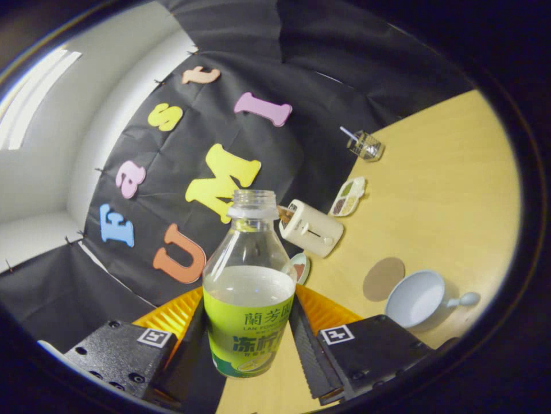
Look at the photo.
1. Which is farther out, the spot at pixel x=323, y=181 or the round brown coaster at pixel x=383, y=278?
The spot at pixel x=323, y=181, by depth.
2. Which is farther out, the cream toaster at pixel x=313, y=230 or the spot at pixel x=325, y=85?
The spot at pixel x=325, y=85, by depth.
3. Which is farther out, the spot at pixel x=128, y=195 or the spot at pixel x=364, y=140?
The spot at pixel x=128, y=195, by depth.
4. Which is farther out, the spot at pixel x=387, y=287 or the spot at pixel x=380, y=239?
The spot at pixel x=380, y=239, by depth.
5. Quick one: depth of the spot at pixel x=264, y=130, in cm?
Close to 79.8 cm.
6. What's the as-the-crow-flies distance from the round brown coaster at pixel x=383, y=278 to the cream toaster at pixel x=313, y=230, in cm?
Estimated: 26.2 cm.
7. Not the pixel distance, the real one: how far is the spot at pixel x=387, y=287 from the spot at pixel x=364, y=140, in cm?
Roughly 52.0 cm in a straight line.
